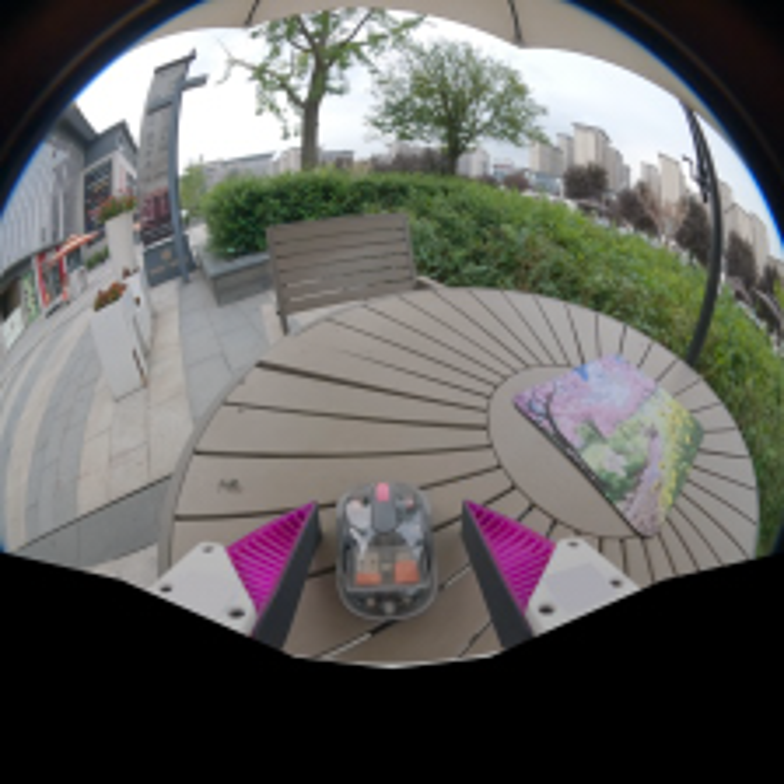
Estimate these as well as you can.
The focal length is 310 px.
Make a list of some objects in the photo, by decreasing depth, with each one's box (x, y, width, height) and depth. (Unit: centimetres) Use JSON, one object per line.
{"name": "green tree", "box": [564, 164, 45, 36], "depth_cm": 369.7}
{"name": "green tree", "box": [178, 161, 28, 56], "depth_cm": 302.6}
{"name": "brown slatted chair", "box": [266, 214, 172, 118], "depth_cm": 90.4}
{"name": "colorful floral mouse pad", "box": [514, 357, 190, 179], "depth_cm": 26.7}

